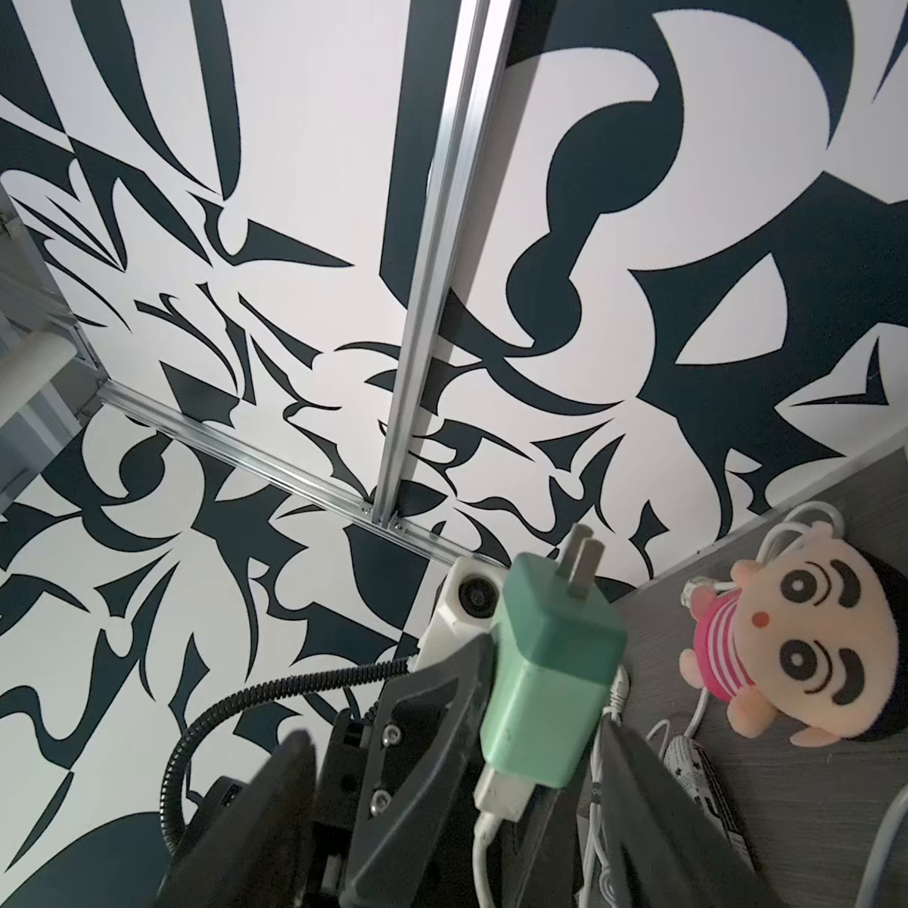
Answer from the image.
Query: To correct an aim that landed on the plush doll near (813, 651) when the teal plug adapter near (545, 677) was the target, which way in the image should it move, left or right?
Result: Left
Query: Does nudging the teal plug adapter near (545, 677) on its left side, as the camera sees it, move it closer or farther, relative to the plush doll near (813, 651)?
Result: Closer
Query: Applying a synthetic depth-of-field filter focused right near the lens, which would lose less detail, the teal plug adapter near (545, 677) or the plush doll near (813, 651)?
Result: The teal plug adapter
